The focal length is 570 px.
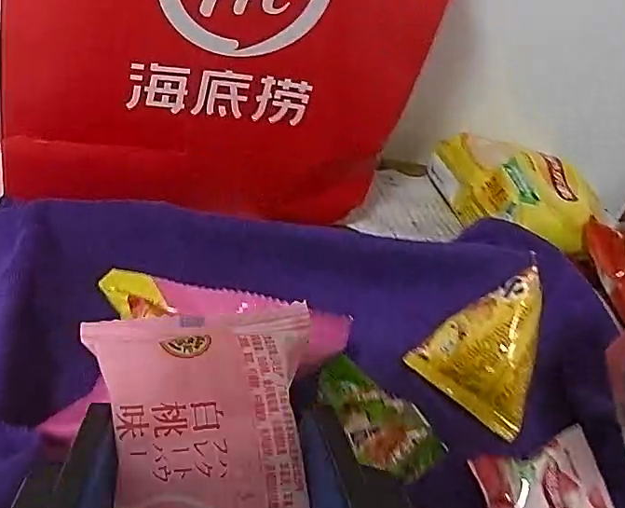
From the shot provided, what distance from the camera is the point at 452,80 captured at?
45.9 centimetres

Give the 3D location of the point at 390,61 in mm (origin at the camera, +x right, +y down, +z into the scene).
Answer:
(45, -103, 297)

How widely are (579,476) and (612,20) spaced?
16.26 inches

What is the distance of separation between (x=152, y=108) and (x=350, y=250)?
0.13m

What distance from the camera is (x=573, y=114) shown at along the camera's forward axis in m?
0.53

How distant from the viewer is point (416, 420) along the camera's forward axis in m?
0.20

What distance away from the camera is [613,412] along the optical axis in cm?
27.6

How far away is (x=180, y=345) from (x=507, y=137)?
0.47 m

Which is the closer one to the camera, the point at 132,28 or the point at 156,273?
the point at 132,28

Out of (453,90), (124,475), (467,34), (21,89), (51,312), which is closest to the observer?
(124,475)

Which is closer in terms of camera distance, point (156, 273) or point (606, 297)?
point (156, 273)

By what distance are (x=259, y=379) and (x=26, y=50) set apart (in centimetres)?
20.8

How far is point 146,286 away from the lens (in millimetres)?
232

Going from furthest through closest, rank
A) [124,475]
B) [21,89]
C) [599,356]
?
1. [599,356]
2. [21,89]
3. [124,475]

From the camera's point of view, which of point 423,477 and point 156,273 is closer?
point 423,477

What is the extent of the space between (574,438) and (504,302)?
0.08 metres

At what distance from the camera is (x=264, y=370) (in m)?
0.12

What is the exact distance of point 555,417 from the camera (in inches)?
11.78

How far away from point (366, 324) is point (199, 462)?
0.679 ft

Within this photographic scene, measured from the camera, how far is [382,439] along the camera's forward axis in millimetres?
193

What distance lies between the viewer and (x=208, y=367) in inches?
4.61

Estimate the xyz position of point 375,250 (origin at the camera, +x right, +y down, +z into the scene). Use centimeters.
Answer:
(3.5, -0.2, 31.7)

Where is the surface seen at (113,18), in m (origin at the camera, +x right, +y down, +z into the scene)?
(-0.087, -0.109, 0.236)
